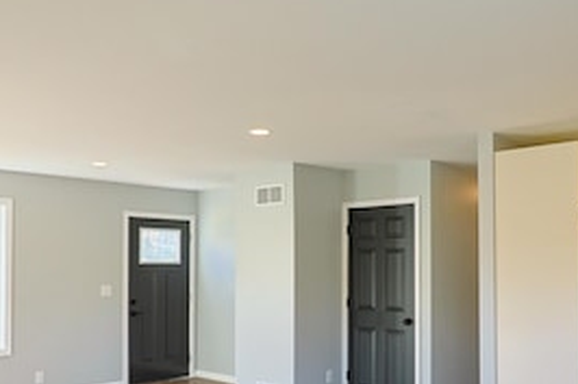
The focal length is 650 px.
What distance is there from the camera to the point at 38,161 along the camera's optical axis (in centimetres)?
631

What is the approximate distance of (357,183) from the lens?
6785 mm

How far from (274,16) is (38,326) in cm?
560

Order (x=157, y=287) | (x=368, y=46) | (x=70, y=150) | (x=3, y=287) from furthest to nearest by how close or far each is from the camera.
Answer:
1. (x=157, y=287)
2. (x=3, y=287)
3. (x=70, y=150)
4. (x=368, y=46)

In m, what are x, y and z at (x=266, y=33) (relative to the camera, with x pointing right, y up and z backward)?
(-0.09, 0.65, -2.82)

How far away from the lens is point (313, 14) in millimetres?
2602

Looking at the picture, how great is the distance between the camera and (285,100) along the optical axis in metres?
3.92

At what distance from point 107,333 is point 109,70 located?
500 cm

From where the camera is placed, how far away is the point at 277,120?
443cm

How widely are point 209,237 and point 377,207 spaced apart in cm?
281

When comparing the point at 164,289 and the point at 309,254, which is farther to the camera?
the point at 164,289

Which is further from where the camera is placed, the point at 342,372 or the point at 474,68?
the point at 342,372

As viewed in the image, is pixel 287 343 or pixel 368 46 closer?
pixel 368 46

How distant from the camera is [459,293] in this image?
6.31 meters

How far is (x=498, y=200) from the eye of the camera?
15.3ft

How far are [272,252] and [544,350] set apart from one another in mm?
2908

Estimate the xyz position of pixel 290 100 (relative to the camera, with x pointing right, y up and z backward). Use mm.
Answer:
(10, 523, -3917)

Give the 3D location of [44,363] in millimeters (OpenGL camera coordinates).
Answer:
(-2677, -1898, -7073)

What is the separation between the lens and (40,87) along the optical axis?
145 inches

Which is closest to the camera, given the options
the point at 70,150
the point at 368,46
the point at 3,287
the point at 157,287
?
the point at 368,46

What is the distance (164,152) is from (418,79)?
287cm

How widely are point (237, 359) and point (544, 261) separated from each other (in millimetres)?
3495

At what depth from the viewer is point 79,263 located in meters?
7.47
